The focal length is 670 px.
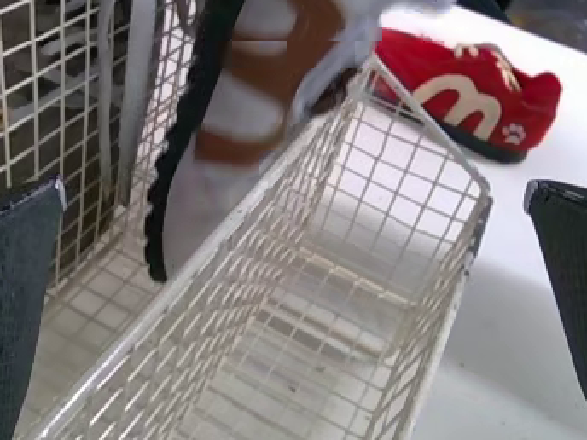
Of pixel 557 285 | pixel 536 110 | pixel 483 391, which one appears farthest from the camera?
pixel 536 110

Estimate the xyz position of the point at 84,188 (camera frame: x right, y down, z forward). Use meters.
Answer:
(-0.076, -0.011, 0.239)

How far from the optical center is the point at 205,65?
18.9 centimetres

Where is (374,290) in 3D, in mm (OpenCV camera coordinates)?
(39, 34, 339)

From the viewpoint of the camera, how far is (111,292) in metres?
0.290

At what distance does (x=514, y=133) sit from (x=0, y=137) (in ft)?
1.233

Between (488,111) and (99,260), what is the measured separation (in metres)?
0.298

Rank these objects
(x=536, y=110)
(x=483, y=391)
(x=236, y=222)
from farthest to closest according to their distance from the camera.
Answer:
1. (x=536, y=110)
2. (x=483, y=391)
3. (x=236, y=222)

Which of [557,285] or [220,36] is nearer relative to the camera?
[557,285]

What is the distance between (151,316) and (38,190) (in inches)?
1.81

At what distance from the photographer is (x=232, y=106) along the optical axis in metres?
0.194

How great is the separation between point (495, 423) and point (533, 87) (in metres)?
0.271

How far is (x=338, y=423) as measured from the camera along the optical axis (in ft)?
0.926

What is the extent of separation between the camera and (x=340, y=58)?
18.9 cm

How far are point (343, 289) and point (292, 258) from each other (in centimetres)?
2.9

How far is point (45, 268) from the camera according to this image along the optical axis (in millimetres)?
91

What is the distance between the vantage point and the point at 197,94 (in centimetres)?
19.4

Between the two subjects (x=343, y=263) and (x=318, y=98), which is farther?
(x=343, y=263)

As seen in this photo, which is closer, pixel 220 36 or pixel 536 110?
pixel 220 36

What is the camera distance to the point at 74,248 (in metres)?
0.275

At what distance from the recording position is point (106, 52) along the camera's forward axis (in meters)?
0.197

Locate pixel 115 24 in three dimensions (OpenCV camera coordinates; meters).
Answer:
(-0.054, -0.059, 0.195)

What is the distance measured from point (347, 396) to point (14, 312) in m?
0.229
